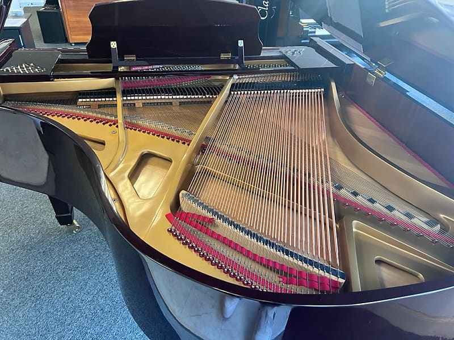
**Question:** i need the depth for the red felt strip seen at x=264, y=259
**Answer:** 1.38 meters

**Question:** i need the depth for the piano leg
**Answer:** 2.40 meters

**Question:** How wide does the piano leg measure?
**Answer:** 0.10 meters

